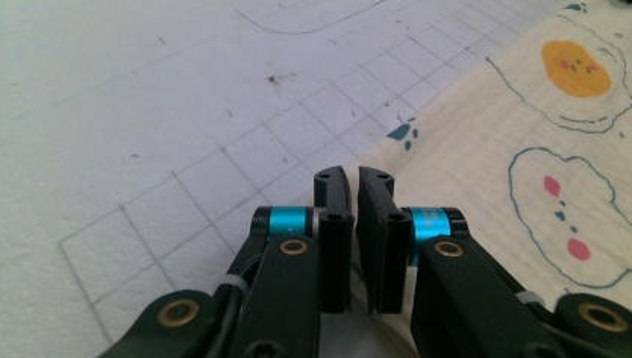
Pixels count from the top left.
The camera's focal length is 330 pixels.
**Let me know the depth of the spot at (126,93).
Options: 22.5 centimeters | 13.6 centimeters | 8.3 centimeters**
13.6 centimeters

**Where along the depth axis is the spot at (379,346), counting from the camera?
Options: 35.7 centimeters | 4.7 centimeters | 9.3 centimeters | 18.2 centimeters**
9.3 centimeters

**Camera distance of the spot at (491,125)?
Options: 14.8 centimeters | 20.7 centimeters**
14.8 centimeters

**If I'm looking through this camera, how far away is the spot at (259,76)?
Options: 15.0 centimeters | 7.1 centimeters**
15.0 centimeters

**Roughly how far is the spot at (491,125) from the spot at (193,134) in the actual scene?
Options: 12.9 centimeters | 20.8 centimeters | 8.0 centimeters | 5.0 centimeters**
12.9 centimeters

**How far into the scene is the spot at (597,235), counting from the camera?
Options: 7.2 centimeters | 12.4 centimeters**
12.4 centimeters

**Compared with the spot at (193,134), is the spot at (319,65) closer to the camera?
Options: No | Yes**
No

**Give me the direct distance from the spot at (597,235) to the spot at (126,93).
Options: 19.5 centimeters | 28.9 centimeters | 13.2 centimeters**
19.5 centimeters

